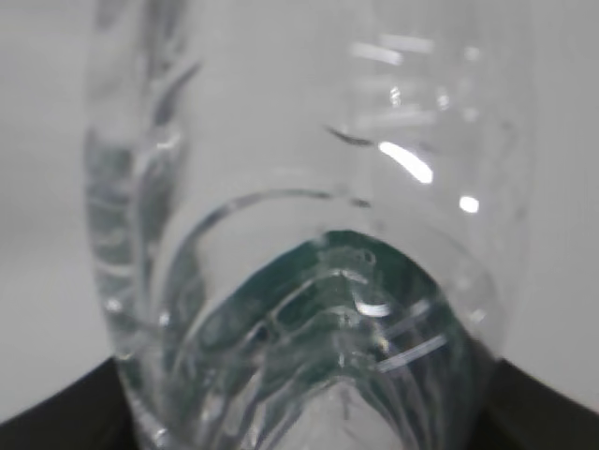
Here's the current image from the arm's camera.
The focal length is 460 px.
**Checking: how far is pixel (16, 18) from my camera right now (inches)? Roughly is fine.**
10 inches.

**I want to know how far pixel (12, 190) is from the camera. Give it in inches. Roughly is fine.**
10 inches.

**Distance of pixel (42, 373) from the lens (inches)? Roughly is fine.**
10 inches.

**I'd like the distance from the camera to pixel (24, 54). Give it in inches. Roughly is fine.**
10 inches.

**In this picture, how far from the camera is pixel (28, 209) (inches)? Roughly is fine.**
10 inches.

**What is the depth value of pixel (36, 360) (inches)? Roughly is fine.**
10 inches.

